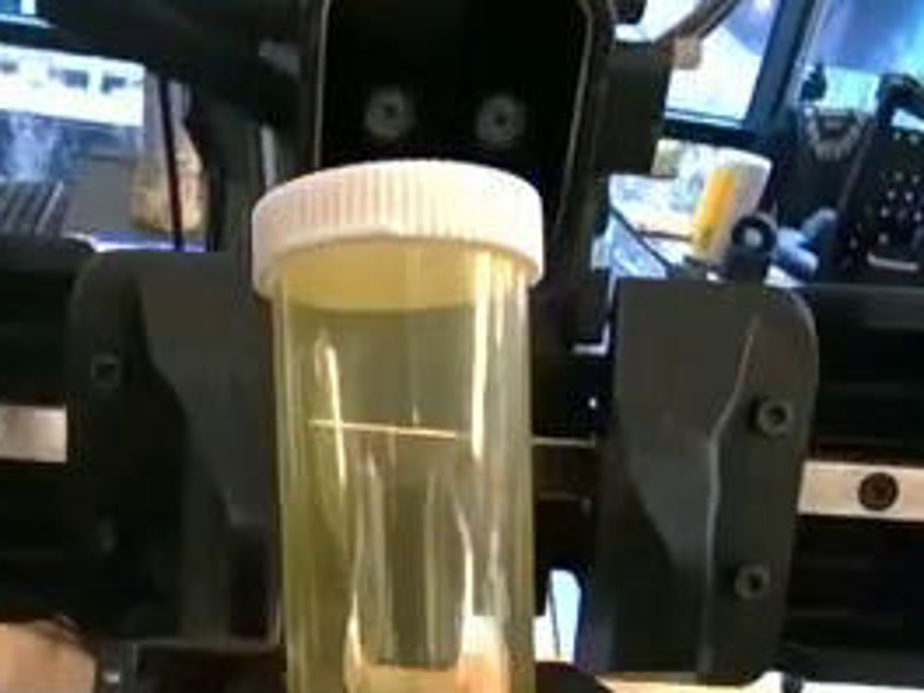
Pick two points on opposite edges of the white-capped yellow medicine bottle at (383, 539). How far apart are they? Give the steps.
Physical span ≈ 2.2 cm
Edge pixels: (281, 539), (530, 539)
Span in the image = 530 - 281 = 249 px
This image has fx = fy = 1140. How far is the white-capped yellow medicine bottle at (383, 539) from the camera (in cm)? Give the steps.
Depth = focal length × physical span / span in the image = 1140 × 2.2 / 249 = 10.1 cm
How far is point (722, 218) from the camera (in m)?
2.303
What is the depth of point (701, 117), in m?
3.452
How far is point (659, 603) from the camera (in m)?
0.122
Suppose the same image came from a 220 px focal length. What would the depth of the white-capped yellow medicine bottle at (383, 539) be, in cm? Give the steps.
Depth = focal length × physical span / span in the image = 220 × 2.2 / 249 = 1.9 cm
